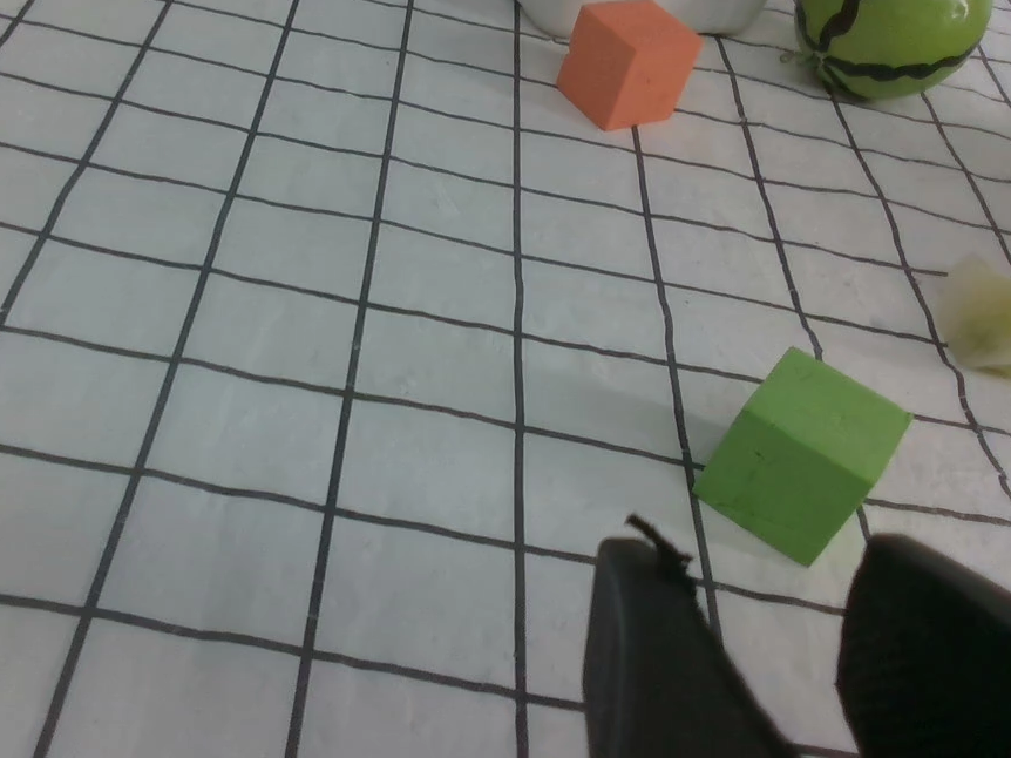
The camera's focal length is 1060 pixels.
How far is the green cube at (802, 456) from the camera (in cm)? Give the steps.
Physical span ≈ 4.7 cm
Endpoints: (753, 532), (852, 380)
Span in the image = √((852 − 753)² + (532 − 380)²) = 181 px
Distance from the camera = focal length × physical span / span in the image = 1060 × 4.7 / 181 = 27.5 cm
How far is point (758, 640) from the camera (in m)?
0.259
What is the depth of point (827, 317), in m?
0.361
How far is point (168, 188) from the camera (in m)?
0.346
